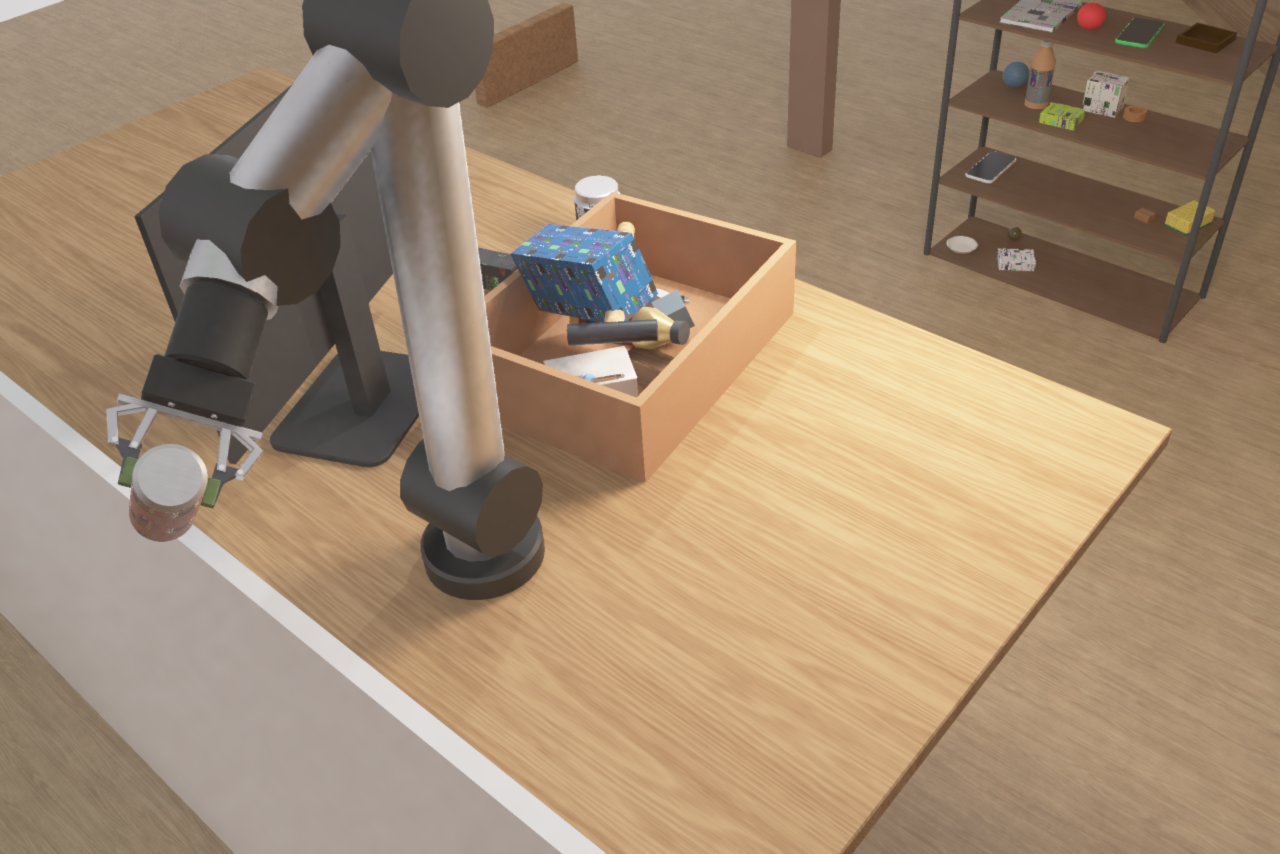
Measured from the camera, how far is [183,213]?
99.3 cm

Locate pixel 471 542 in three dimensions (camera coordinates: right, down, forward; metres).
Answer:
(-0.177, 0.121, 1.223)

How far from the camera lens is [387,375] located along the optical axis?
1.59 meters

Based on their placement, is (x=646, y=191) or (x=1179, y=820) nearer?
(x=1179, y=820)

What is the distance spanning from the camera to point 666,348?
161.2cm

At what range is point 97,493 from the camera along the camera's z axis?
1.23 m

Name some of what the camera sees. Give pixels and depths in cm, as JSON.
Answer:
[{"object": "can", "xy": [166, 492], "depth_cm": 87.5}]

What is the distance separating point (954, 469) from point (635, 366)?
16.81 inches

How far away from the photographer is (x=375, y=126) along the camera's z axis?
964mm

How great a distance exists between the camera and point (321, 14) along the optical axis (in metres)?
0.93

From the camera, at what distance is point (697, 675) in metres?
1.19

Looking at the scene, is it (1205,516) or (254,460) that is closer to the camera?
(254,460)

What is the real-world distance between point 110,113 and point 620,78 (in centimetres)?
189.9

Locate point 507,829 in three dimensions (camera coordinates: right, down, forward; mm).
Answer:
(-101, 308, 893)

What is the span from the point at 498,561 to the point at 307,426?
1.286ft

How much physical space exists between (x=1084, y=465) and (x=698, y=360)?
0.48 m

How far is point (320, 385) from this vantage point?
5.186ft
